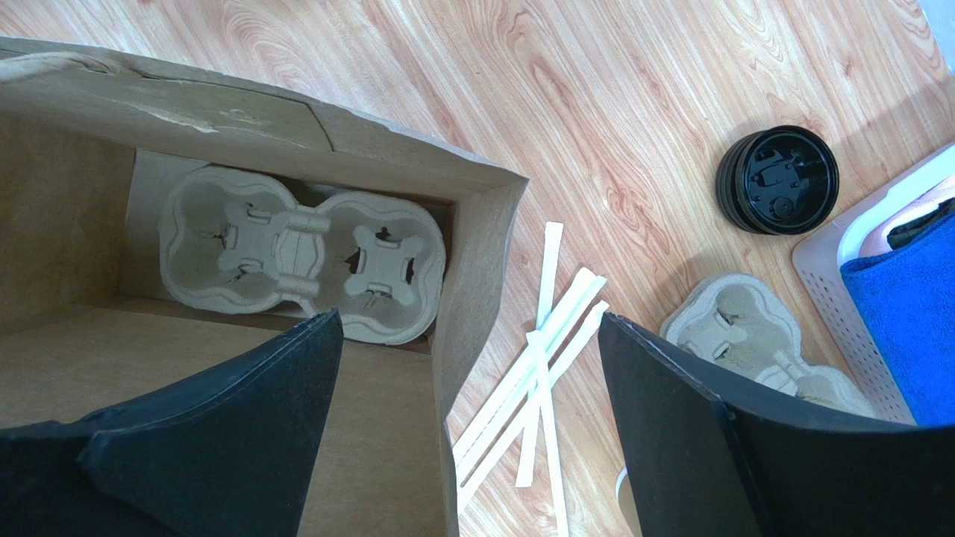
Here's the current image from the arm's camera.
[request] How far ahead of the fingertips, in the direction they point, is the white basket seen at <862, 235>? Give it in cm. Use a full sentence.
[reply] Depth-wise, along the approach, the white basket seen at <862, 235> lies in front of the fingers by 15.5 cm.
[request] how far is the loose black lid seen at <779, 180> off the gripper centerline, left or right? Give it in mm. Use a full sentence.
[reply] Measured sideways from the fingers, the position of the loose black lid seen at <779, 180> is 265 mm right.
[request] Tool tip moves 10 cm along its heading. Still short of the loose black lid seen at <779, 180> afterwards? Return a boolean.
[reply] true
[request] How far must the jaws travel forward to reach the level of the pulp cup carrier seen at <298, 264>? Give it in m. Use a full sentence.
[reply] Along the gripper's pointing direction, the pulp cup carrier seen at <298, 264> lies ahead of the fingertips by 0.156 m.
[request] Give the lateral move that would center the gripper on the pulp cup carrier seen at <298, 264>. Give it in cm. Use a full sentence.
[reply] Taken left-right from the claw, the pulp cup carrier seen at <298, 264> is located 13.4 cm left.
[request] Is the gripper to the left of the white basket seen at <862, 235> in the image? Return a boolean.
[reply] true
